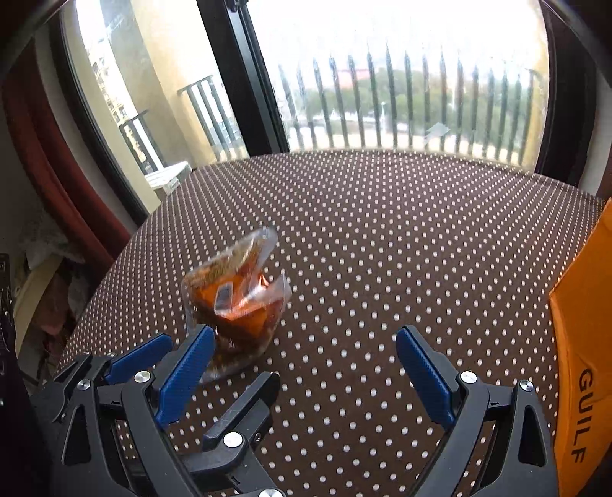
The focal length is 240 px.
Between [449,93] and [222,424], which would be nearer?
[222,424]

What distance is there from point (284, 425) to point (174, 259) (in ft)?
0.72

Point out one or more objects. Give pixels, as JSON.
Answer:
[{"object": "orange box", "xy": [581, 344]}]

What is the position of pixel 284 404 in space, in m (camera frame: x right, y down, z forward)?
(-0.013, 0.093, 0.136)

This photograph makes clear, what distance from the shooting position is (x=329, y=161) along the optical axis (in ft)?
1.05

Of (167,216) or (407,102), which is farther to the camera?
(407,102)

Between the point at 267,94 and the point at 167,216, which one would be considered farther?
the point at 267,94

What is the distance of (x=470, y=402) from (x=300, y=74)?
1.874ft

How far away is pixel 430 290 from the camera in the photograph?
165mm

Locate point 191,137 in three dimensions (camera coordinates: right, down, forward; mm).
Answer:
(-1095, -1223, 1891)

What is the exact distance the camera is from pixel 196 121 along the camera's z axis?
1.87m

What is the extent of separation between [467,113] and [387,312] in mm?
500

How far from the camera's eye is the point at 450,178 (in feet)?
0.82

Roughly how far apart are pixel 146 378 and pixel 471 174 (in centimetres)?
37.4

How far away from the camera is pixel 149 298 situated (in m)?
0.22

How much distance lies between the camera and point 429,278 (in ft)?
0.56

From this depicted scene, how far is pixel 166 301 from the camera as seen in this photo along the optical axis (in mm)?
214

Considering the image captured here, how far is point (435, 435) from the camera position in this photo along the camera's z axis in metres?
0.10
